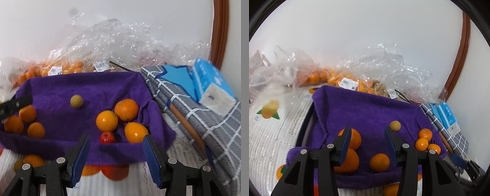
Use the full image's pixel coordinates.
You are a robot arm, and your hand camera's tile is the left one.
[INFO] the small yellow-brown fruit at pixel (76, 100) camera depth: 22.6 centimetres
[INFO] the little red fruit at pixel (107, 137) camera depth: 16.3 centimetres
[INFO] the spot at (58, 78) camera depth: 29.6 centimetres
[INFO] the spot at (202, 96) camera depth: 20.8 centimetres
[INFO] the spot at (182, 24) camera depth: 37.6 centimetres
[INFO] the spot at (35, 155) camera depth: 12.6 centimetres
